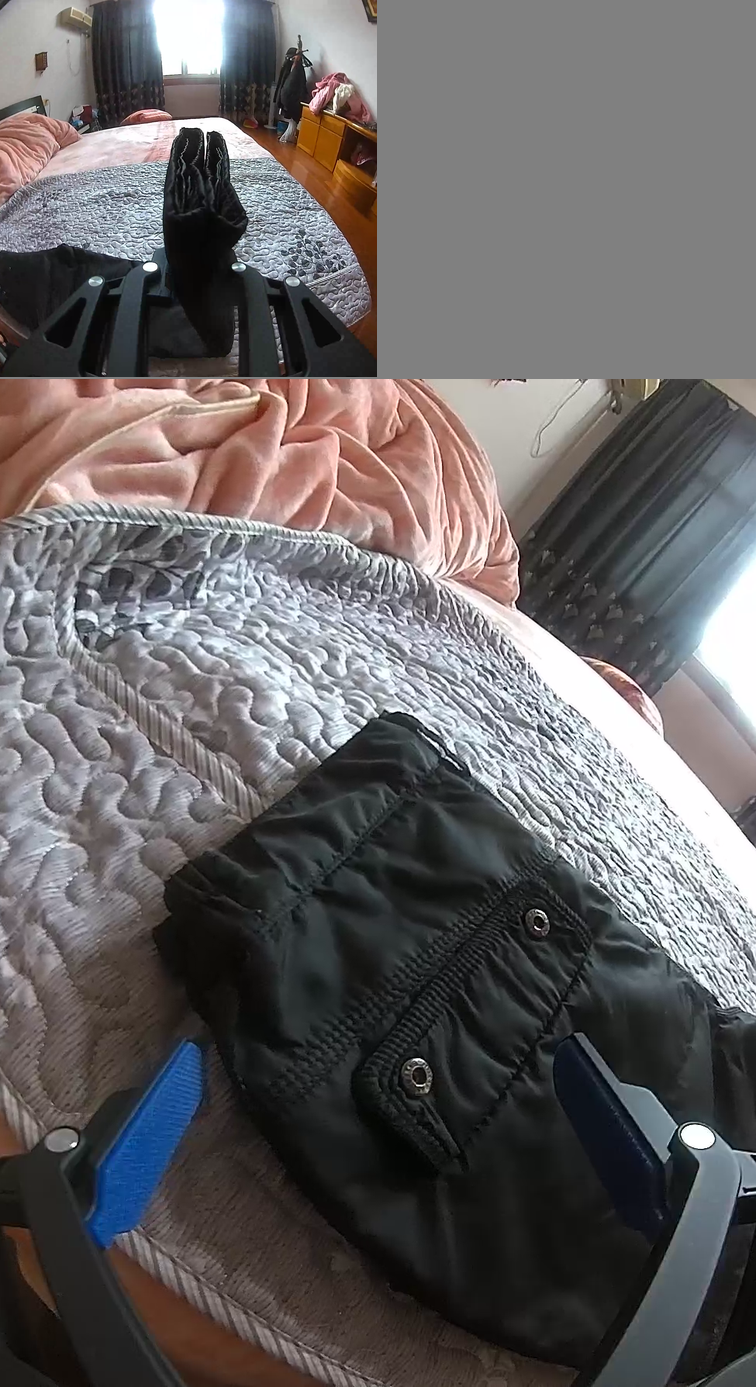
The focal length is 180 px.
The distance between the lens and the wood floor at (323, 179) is 1.6 m.
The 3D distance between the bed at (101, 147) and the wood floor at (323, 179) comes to 2.2 m.
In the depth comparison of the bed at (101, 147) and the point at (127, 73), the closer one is the bed at (101, 147).
